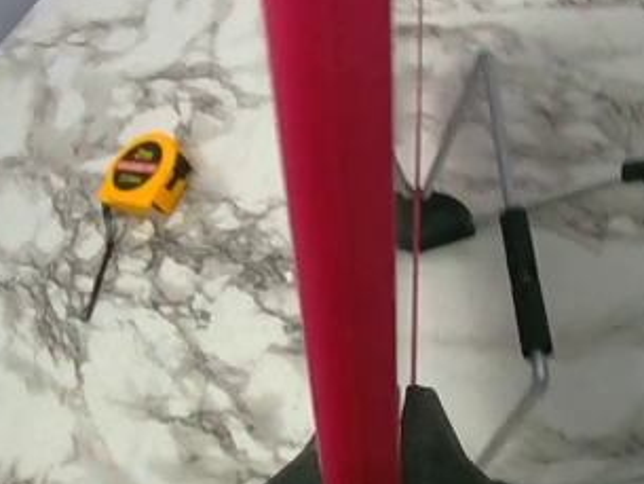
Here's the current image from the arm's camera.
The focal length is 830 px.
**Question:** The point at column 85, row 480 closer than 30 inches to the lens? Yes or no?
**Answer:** yes

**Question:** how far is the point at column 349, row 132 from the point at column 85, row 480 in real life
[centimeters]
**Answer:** about 45.9 centimeters

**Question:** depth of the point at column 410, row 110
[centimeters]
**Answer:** about 50.1 centimeters

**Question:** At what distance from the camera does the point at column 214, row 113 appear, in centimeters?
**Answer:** about 59.2 centimeters

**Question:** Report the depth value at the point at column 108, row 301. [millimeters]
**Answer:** about 542 millimeters

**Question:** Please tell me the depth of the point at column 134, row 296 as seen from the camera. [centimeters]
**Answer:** about 53.1 centimeters

